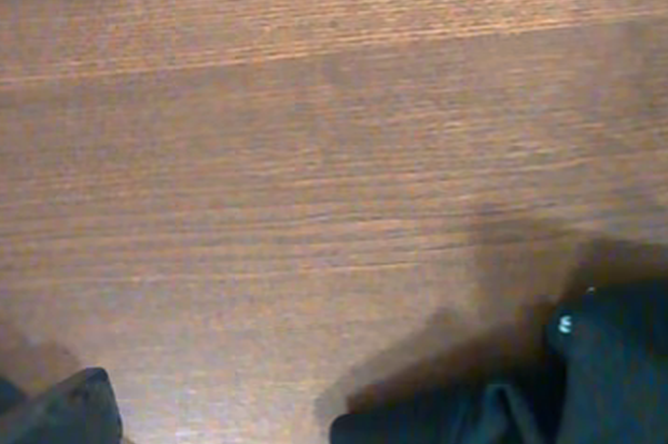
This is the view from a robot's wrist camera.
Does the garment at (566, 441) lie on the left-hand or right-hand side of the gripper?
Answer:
right
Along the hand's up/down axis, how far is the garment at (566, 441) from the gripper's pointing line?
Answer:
down: 0.132 m
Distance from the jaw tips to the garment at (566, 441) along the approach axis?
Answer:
0.106 m
